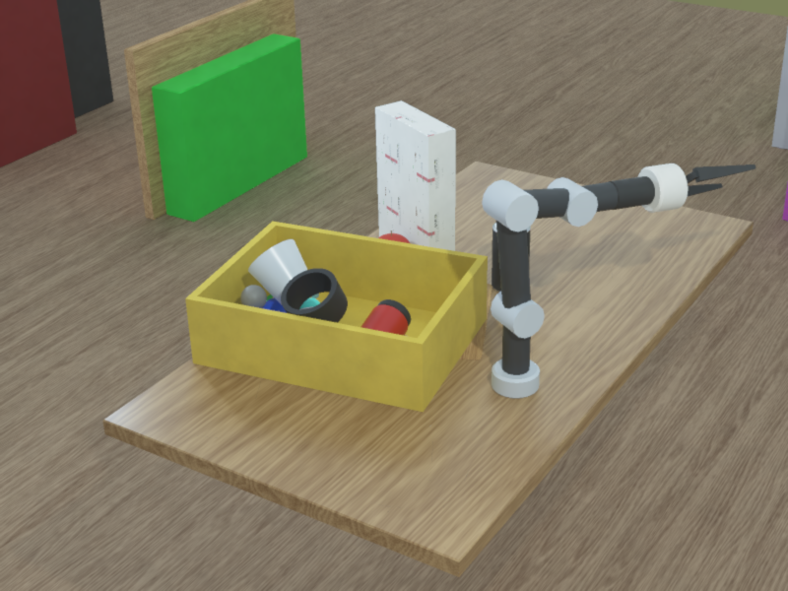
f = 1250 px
How far into the scene is the cup at (x=278, y=267), counting from the camera? (in metres) Round it. Answer in a sentence.
Looking through the camera, the cup at (x=278, y=267) is about 2.0m away.

Camera-wise, the spot at (x=285, y=533) or the spot at (x=400, y=281), which is closer? Answer in a sentence.
Checking the spot at (x=285, y=533) against the spot at (x=400, y=281), the one with less depth is the spot at (x=400, y=281).

The box at (x=416, y=175) — depth? (in metres) Round it. Answer in a sentence.
In camera coordinates, the box at (x=416, y=175) has a depth of 2.2m.

hey which is further back, the spot at (x=255, y=341) or the spot at (x=337, y=220)
Answer in a sentence.
Between the spot at (x=337, y=220) and the spot at (x=255, y=341), the one that lies farther from the camera is the spot at (x=337, y=220).

What's the distance from my viewpoint to the ball at (x=253, y=296)? (in metres) Round it. Tell me briefly.
The ball at (x=253, y=296) appears at a camera distance of 2.0m.

closer to camera: the spot at (x=506, y=304) or the spot at (x=461, y=222)? Answer in a sentence.
Of the two, the spot at (x=506, y=304) and the spot at (x=461, y=222), the one nearest the camera is the spot at (x=506, y=304).

